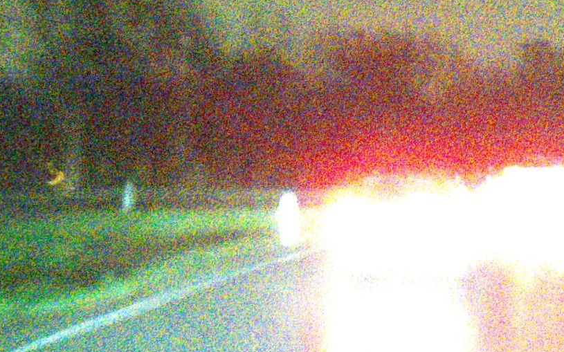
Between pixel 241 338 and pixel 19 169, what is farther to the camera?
pixel 19 169

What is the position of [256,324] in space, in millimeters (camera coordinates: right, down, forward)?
(-246, 1409, 11210)

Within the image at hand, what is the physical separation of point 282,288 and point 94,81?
40.7m

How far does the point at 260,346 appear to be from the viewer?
9.96m

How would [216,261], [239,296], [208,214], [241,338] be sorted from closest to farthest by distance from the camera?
1. [241,338]
2. [239,296]
3. [216,261]
4. [208,214]

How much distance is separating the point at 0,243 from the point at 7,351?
18.9m

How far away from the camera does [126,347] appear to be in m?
9.97

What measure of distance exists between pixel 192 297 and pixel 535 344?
5.44 m

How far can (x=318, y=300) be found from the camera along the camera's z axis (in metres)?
13.6

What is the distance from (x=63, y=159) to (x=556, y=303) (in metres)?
44.7

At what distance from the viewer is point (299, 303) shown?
13.1 m

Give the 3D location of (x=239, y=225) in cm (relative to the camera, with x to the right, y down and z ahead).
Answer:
(-131, 151, 3578)

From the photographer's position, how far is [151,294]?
1437 cm

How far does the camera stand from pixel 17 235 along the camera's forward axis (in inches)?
1180

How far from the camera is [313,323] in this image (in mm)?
11203

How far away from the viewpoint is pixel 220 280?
16.2 m

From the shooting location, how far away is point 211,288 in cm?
1470

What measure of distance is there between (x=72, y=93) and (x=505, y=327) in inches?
1840

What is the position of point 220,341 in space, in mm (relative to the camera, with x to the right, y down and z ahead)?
(-554, 1435, 10279)

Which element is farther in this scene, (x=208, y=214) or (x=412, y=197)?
(x=208, y=214)

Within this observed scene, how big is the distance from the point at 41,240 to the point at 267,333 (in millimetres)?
19723

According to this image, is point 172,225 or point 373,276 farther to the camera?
point 172,225

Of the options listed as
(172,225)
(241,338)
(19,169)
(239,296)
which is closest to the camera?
(241,338)
